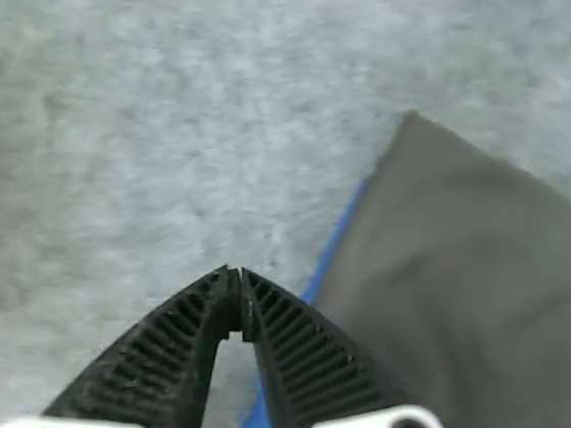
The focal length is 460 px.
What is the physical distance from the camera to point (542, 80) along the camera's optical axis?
24.8 cm

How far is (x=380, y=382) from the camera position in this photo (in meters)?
0.090

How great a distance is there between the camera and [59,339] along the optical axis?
240 millimetres

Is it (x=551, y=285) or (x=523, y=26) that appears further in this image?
(x=523, y=26)

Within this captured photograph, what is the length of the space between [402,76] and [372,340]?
0.132 metres

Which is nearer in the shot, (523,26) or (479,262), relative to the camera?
(479,262)

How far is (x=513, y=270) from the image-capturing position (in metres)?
0.209

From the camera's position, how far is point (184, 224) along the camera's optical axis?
0.239 meters

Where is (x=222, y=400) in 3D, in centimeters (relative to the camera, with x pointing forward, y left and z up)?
(24.9, 3.4, -10.1)

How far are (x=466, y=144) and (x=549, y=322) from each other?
0.086 metres

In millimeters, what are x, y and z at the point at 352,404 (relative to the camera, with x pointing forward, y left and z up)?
(86, -12, -35)

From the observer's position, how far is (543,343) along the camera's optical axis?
0.680ft

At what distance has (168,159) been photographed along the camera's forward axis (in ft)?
0.770

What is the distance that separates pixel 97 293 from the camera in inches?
9.41

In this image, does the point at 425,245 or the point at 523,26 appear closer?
the point at 425,245

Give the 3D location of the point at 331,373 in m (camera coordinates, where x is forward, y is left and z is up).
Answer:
(0.094, -0.009, -0.032)

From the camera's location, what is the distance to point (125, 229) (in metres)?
0.237

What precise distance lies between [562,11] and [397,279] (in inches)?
6.56

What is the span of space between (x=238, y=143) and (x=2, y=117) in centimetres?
11.6

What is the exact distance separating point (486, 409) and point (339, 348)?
0.471 feet

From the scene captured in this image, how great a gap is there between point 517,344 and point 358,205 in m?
0.092
